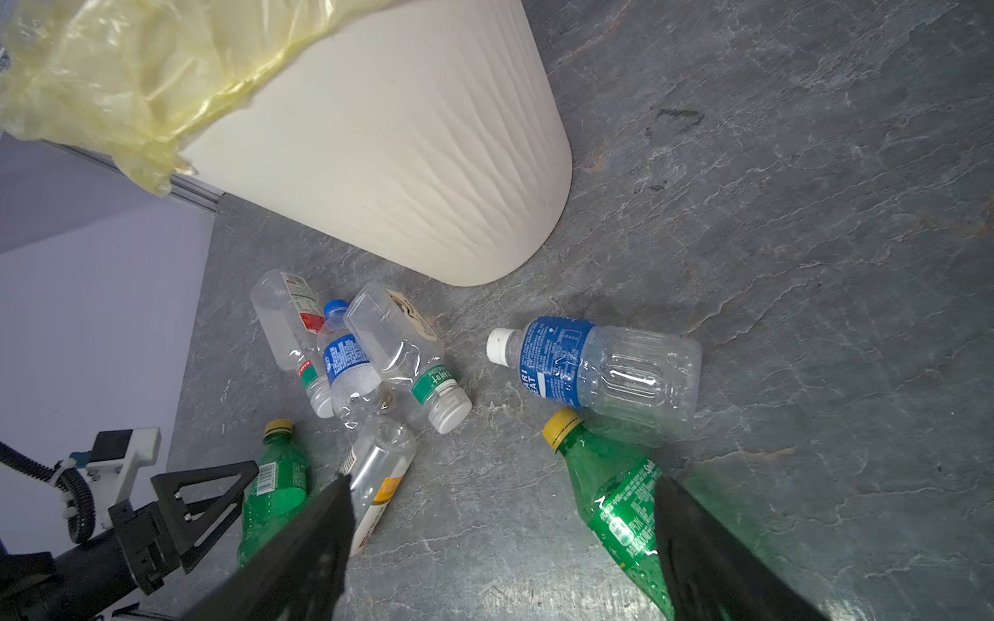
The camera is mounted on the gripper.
What lateral offset do the fingertips have to make up to be aligned with the Pocari bottle near (629, 373), in inches? Answer: right 3.4
I need the approach-axis distance from the fingertips to the green bottle near (612, 475). Measure in inches. Answer: 3.6
Which way to the green bottle near (612, 475) from the tool tip, left or right? Answer: right
how far in front of the tool tip is the Pocari bottle near (629, 373), along the approach
Measure in inches. Answer: 4.9
